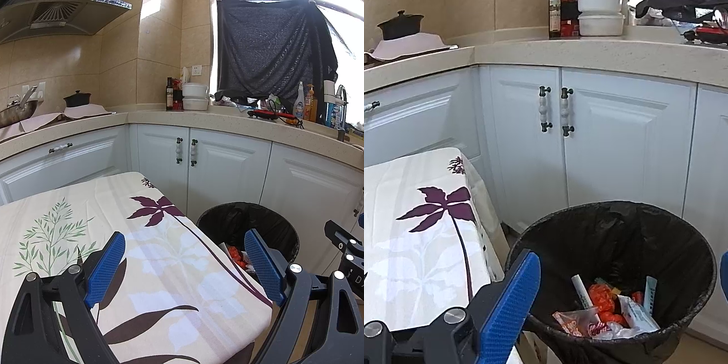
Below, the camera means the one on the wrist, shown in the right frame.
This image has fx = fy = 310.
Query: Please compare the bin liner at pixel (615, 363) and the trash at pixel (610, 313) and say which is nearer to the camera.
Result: The closer one is the bin liner.
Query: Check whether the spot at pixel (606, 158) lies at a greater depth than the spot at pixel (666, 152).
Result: Yes
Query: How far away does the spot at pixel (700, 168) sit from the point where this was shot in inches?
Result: It's roughly 20.4in from the lens.
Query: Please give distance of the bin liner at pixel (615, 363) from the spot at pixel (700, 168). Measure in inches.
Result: About 15.3in.
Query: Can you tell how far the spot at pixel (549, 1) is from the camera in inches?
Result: Roughly 40.9in.
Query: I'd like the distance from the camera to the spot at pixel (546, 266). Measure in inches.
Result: I'd estimate 18.0in.
